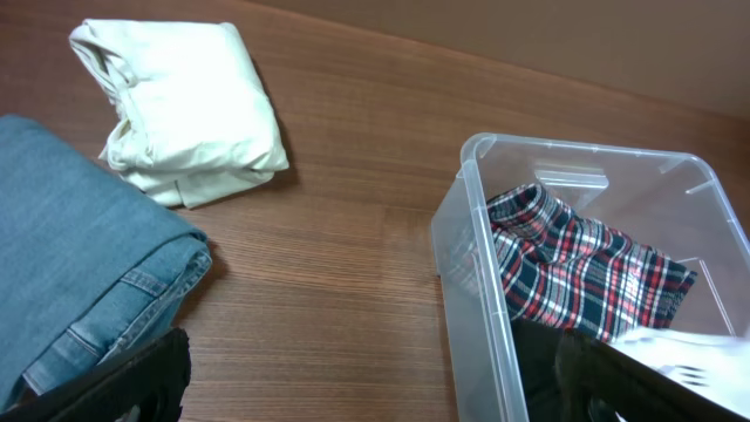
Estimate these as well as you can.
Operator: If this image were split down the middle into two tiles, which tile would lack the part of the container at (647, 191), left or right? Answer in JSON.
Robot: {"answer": "left"}
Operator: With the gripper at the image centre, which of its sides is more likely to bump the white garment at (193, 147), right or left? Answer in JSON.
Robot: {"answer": "left"}
